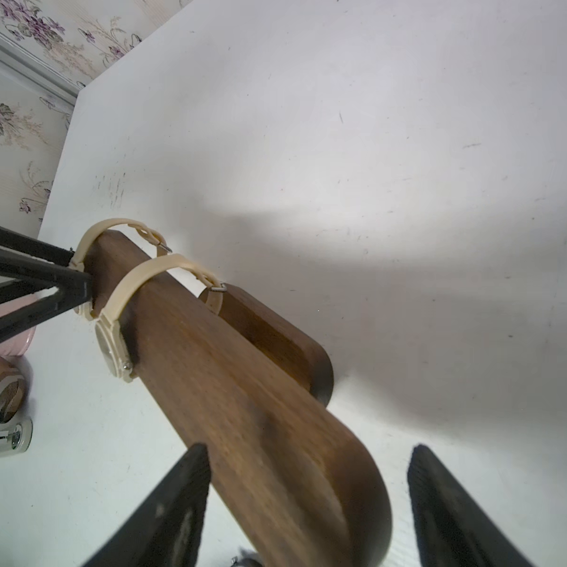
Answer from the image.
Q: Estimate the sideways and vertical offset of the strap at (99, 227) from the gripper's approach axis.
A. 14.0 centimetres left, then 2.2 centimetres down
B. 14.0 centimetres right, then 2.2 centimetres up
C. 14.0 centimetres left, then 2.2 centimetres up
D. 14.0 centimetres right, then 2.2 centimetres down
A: C
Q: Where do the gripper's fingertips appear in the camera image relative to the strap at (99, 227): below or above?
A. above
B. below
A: B
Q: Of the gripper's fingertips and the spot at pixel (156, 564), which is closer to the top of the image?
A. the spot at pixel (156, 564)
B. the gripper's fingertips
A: B
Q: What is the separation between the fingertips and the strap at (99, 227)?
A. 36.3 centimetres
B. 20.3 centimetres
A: B
